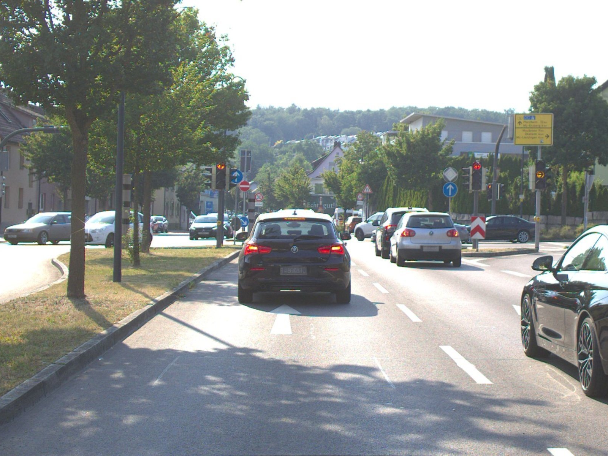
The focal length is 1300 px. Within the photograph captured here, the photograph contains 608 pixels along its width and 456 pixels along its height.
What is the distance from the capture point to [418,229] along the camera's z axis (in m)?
34.8

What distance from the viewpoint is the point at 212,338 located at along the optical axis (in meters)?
15.1

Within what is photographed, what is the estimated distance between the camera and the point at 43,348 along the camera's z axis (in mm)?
12520

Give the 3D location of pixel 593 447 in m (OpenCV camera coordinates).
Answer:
(1.87, 1.41, 8.39)

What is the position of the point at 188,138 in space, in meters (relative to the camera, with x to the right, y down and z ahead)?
(-2.54, -1.96, 28.63)

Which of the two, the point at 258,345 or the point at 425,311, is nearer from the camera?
the point at 258,345

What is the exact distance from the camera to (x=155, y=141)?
30.3 meters

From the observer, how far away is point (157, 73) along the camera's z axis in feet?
58.8

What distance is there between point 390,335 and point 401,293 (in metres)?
7.44

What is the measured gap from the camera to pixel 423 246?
3444 cm

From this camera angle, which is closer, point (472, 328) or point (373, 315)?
point (472, 328)

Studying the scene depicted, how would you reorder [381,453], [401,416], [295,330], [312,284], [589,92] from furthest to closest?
[589,92]
[312,284]
[295,330]
[401,416]
[381,453]

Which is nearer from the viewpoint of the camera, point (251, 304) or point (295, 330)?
point (295, 330)

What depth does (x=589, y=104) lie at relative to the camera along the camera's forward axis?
247 feet

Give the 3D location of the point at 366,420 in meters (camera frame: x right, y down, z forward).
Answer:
(0.44, 1.36, 9.29)

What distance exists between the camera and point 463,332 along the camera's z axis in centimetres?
1597

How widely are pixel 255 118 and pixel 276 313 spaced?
20.5 m

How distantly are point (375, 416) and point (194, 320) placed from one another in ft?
26.2

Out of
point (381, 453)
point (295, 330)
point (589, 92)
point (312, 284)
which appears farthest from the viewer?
point (589, 92)

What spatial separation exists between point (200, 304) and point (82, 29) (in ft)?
16.5

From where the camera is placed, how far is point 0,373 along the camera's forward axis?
1081 cm

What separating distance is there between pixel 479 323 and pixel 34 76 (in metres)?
6.55

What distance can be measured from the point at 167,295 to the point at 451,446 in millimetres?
12007
